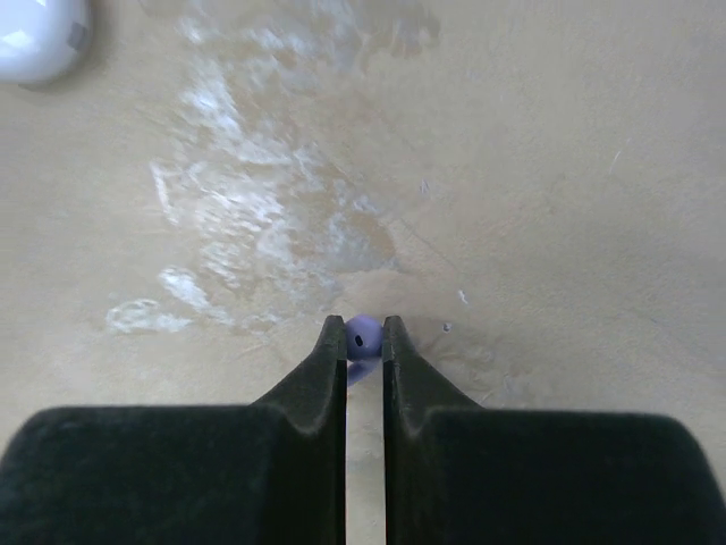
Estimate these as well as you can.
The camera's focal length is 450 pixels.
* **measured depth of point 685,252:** 17 centimetres
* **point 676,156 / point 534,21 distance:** 7 centimetres
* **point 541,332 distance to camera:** 17 centimetres
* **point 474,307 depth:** 17 centimetres
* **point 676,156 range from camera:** 17 centimetres
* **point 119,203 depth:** 17 centimetres
